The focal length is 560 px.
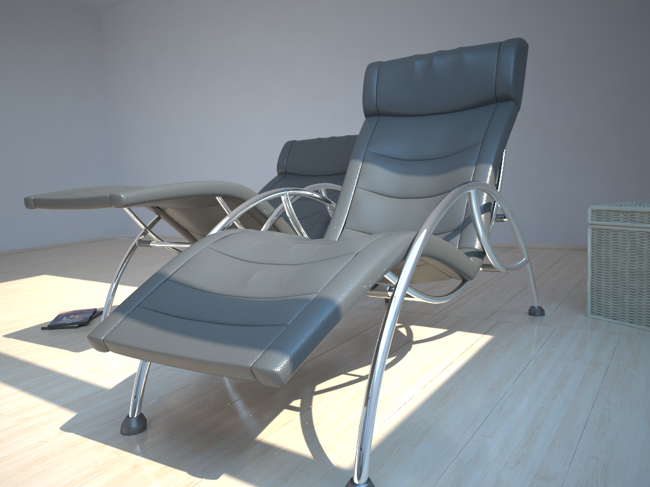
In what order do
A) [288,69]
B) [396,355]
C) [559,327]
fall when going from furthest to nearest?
[288,69]
[559,327]
[396,355]

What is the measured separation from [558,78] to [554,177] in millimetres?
771

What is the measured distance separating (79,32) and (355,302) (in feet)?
23.2

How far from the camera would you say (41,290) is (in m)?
4.00

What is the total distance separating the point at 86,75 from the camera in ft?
23.3

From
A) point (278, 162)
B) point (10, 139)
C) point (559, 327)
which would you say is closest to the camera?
point (559, 327)

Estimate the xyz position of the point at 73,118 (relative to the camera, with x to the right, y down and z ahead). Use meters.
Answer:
(-3.10, -1.55, 6.96)

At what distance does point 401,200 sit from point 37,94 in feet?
19.0

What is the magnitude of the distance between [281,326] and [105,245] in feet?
19.7

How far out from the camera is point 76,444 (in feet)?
5.21

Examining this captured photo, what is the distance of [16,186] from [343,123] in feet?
12.5

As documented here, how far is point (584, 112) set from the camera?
4.37 m

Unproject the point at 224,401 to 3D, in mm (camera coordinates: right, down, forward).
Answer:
(-329, 515, 1838)

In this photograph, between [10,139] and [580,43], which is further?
[10,139]

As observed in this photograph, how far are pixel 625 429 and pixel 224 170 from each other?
5.50m

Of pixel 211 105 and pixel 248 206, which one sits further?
pixel 211 105

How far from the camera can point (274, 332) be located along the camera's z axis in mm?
1215

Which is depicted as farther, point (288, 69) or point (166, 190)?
point (288, 69)

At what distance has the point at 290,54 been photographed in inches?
227

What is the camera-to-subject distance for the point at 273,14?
19.1 ft

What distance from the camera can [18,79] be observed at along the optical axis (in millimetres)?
6379

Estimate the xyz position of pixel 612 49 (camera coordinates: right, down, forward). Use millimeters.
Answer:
(2150, -1452, 4214)

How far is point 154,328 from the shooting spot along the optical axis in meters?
1.39
